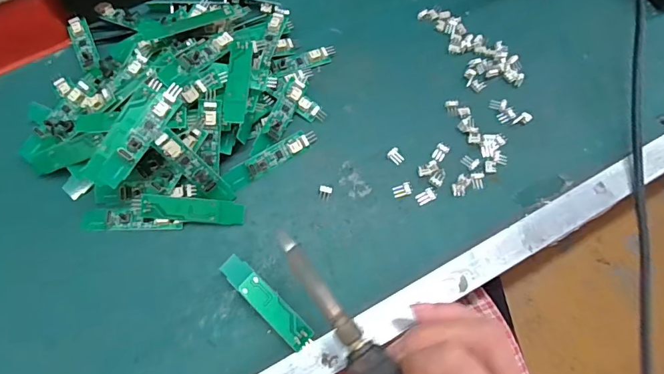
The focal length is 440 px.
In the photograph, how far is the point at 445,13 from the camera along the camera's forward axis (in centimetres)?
34.6

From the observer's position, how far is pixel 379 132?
30.9 centimetres

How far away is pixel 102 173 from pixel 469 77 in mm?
257

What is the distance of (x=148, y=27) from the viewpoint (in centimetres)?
29.6

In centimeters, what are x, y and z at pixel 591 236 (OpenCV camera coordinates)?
(58.0, 10.8, 110.6)

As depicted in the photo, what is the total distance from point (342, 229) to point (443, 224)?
0.209 ft

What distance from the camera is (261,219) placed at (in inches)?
10.98

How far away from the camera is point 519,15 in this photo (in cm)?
36.0

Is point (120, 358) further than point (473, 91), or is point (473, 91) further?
point (473, 91)

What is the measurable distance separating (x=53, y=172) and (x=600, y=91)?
381 mm

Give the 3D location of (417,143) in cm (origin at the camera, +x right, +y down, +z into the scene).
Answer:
(5.6, -3.0, 31.0)

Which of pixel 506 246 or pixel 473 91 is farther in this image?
pixel 473 91

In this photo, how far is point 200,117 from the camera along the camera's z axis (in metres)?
0.262

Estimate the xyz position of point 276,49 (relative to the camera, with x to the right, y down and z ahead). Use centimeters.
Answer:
(-4.1, -10.0, 31.3)

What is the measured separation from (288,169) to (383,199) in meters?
0.064

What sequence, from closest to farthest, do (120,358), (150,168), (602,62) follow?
(120,358), (150,168), (602,62)

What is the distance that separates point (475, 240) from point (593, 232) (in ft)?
3.117

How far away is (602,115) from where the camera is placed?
1.092 ft

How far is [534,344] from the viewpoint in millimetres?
1047

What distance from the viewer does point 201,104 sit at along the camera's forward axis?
26.1 centimetres

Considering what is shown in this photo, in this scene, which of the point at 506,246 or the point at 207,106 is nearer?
the point at 207,106

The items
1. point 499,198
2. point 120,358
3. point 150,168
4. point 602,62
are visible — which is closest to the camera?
point 120,358

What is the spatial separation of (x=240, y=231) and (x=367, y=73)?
0.484 ft
